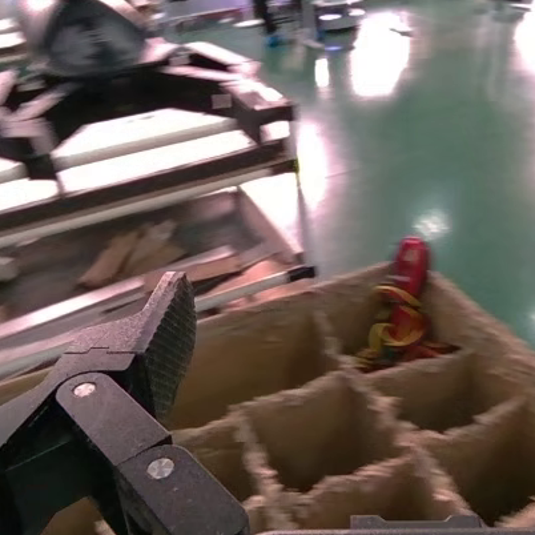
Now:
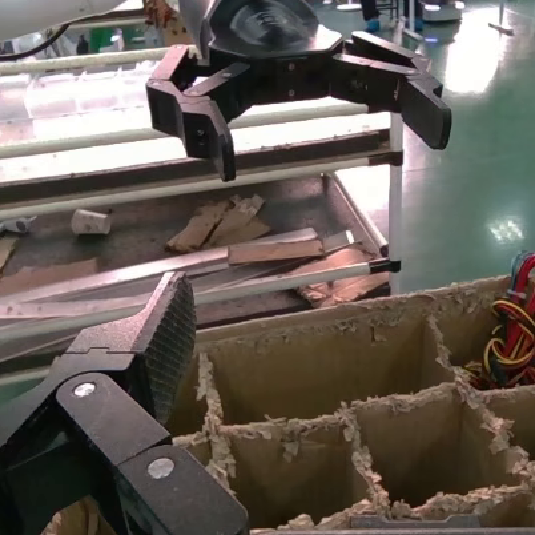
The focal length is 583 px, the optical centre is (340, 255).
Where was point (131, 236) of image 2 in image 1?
[38, 278]
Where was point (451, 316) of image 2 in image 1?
[338, 307]
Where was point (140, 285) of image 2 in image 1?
[52, 327]
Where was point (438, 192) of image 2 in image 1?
[355, 195]
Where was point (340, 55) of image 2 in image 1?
[166, 67]
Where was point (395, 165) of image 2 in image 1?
[296, 173]
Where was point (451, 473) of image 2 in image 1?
[351, 458]
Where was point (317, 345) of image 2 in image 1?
[207, 354]
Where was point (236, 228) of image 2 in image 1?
[149, 255]
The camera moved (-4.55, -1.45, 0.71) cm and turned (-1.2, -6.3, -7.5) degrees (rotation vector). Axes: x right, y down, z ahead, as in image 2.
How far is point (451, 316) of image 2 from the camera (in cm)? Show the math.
Match in image 1: (338, 307)
Lens distortion: small
Corrected for the turn = (338, 307) rotated by (1.2, 6.3, 7.5) degrees = (396, 298)
Parallax in x = 396 - 451 = -55 px
Pixels from centre = 396 - 340 = 56 px
Depth = (focal length * move right - pixels from centre * move ahead) / parallax = (583 * (-4.55) - 56 * 0.71) / (-55) = (-2652.65 - 39.76) / (-55) = -2692.41 / (-55) = 49.0 cm
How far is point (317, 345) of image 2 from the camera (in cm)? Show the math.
Match in image 1: (207, 354)
Lens distortion: small
Corrected for the turn = (207, 354) rotated by (1.2, 6.3, 7.5) degrees = (263, 326)
Parallax in x = 263 - 317 = -54 px
Pixels from centre = 263 - 340 = -77 px
Depth = (focal length * move right - pixels from centre * move ahead) / parallax = (583 * (-4.55) - (-77) * 0.71) / (-54) = (-2652.65 - (-54.67)) / (-54) = -2597.98 / (-54) = 48.1 cm
